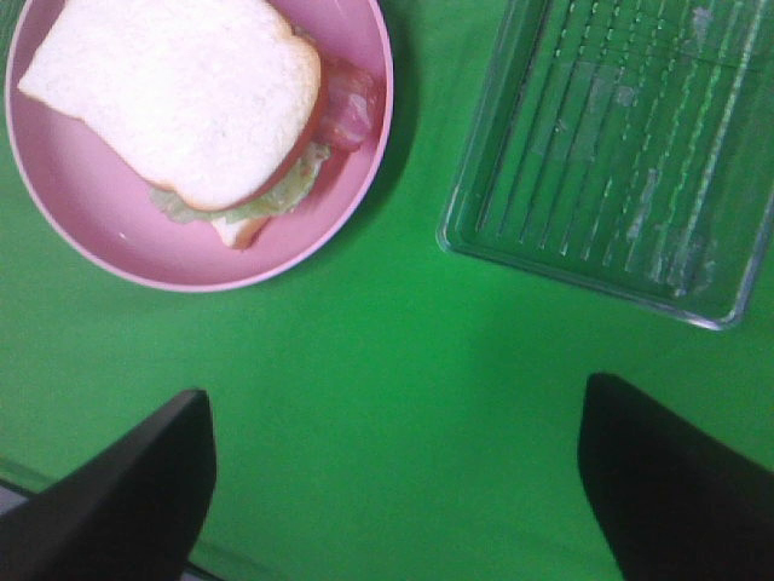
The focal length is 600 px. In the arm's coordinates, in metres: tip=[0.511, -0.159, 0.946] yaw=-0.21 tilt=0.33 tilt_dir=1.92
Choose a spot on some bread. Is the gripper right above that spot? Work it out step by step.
Bread: pixel (200, 90)
Where the gripper would land: (446, 294)
Offset right in the image ≈ -0.113 m
Offset up in the image ≈ 0.099 m
Image right, in the arm's axes = (cos(yaw), sin(yaw)) = (cos(-0.21), sin(-0.21)) = (0.978, -0.208)
Image up, in the arm's axes = (-sin(yaw), cos(yaw)) = (0.208, 0.978)
Move = offset right × image right + offset up × image up = -0.113 × (0.978, -0.208) + 0.099 × (0.208, 0.978) = (-0.090, 0.120) m
Target = tip + move = (0.511, -0.159) + (-0.090, 0.120) = (0.421, -0.039) m
Distance to move = √((-0.090)² + 0.120²) = 0.150 m
Lined up (within 0.02 m)? 0.150 ≥ 0.02, so no
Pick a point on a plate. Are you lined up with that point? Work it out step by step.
Plate: pixel (87, 193)
Where the gripper would land: (446, 294)
Offset right in the image ≈ -0.197 m
Offset up in the image ≈ 0.052 m
Image right, in the arm's axes = (cos(yaw), sin(yaw)) = (cos(-0.21), sin(-0.21)) = (0.978, -0.208)
Image up, in the arm's axes = (-sin(yaw), cos(yaw)) = (0.208, 0.978)
Move = offset right × image right + offset up × image up = -0.197 × (0.978, -0.208) + 0.052 × (0.208, 0.978) = (-0.182, 0.092) m
Target = tip + move = (0.511, -0.159) + (-0.182, 0.092) = (0.329, -0.067) m
Distance to move = √((-0.182)² + 0.092²) = 0.204 m
Lined up (within 0.02 m)? 0.204 ≥ 0.02, so no
